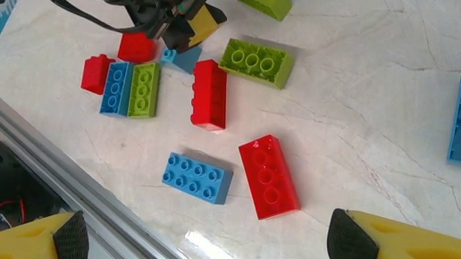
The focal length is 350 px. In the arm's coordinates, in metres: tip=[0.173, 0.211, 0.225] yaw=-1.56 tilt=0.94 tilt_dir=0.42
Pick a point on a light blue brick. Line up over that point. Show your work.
Light blue brick: at (206, 181)
Going straight down, the gripper lands at: (344, 232)
Offset right in the picture ≈ -0.110 m
Offset up in the picture ≈ 0.045 m
Picture right, in the arm's axes = (cos(yaw), sin(yaw)) = (cos(-1.56), sin(-1.56)) = (0.011, -1.000)
Picture up, in the arm's axes = (-sin(yaw), cos(yaw)) = (1.000, 0.011)
Move = offset right × picture right + offset up × picture up = -0.110 × (0.011, -1.000) + 0.045 × (1.000, 0.011) = (0.044, 0.110) m
Target = tip + move = (0.173, 0.211) + (0.044, 0.110) = (0.217, 0.321) m
Distance to move = √(0.044² + 0.110²) = 0.118 m
Already lined up (within 0.02 m)? 0.118 ≥ 0.02, so no
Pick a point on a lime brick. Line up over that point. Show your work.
Lime brick: at (268, 65)
Going straight down, the gripper lands at: (344, 232)
Offset right in the picture ≈ -0.042 m
Offset up in the picture ≈ 0.145 m
Picture right, in the arm's axes = (cos(yaw), sin(yaw)) = (cos(-1.56), sin(-1.56)) = (0.011, -1.000)
Picture up, in the arm's axes = (-sin(yaw), cos(yaw)) = (1.000, 0.011)
Move = offset right × picture right + offset up × picture up = -0.042 × (0.011, -1.000) + 0.145 × (1.000, 0.011) = (0.145, 0.044) m
Target = tip + move = (0.173, 0.211) + (0.145, 0.044) = (0.318, 0.255) m
Distance to move = √(0.145² + 0.044²) = 0.152 m
Already lined up (within 0.02 m)? 0.152 ≥ 0.02, so no
